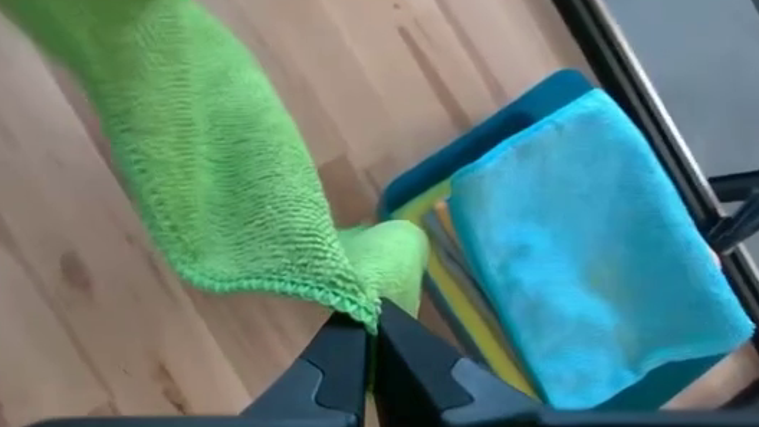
Q1. Is the blue towel's width under 300 mm?
A1. yes

Q2. depth of the blue towel
Give it in millimetres.
A2. 324 mm

